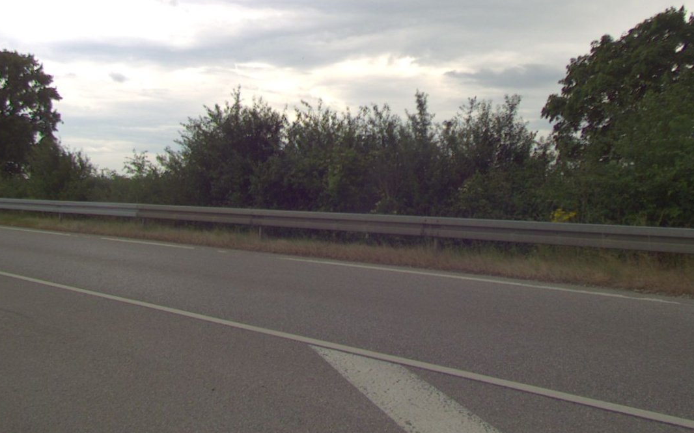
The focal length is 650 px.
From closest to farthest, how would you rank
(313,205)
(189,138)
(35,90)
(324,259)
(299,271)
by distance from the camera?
(299,271), (324,259), (313,205), (189,138), (35,90)

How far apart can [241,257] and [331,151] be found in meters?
3.78

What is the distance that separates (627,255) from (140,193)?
13.2m

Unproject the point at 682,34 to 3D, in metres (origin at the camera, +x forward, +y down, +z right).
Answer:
(29.01, -7.84, 14.71)

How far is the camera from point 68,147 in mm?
21008

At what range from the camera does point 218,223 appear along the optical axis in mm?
13576

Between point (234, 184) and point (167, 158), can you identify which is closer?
point (234, 184)

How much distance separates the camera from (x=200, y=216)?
1408 cm

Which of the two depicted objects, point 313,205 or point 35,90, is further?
point 35,90

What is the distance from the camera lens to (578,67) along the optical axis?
103 ft

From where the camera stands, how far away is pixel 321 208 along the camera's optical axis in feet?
47.4

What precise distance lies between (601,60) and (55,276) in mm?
27323

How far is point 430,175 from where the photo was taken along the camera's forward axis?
1277 centimetres

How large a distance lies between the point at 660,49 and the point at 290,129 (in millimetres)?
20105

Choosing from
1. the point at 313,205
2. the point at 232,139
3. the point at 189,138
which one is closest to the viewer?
the point at 313,205

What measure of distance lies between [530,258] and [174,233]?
25.9ft

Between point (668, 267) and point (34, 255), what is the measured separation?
10436 millimetres

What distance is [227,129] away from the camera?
52.3ft

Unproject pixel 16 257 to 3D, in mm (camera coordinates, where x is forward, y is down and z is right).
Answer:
(11366, 728, -5918)

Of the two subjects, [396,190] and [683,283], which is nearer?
[683,283]

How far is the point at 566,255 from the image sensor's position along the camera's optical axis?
33.4 ft

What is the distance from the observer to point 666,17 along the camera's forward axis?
1154 inches

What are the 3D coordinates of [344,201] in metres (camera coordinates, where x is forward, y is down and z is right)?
(13.40, -0.30, -0.06)
